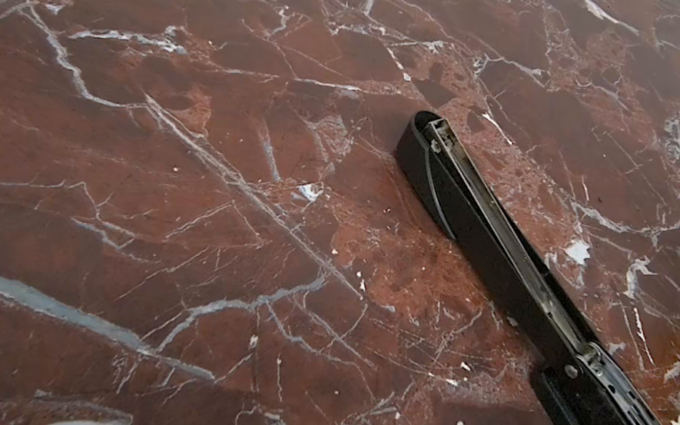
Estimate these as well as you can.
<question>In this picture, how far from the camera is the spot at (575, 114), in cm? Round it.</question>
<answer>39 cm</answer>
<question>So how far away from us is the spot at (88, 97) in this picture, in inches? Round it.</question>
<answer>10 in</answer>
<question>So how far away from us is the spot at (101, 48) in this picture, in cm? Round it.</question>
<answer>26 cm</answer>
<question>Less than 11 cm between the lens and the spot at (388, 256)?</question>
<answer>no</answer>
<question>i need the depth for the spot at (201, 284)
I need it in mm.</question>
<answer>221 mm</answer>
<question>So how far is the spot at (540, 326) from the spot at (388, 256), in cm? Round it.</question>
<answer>8 cm</answer>
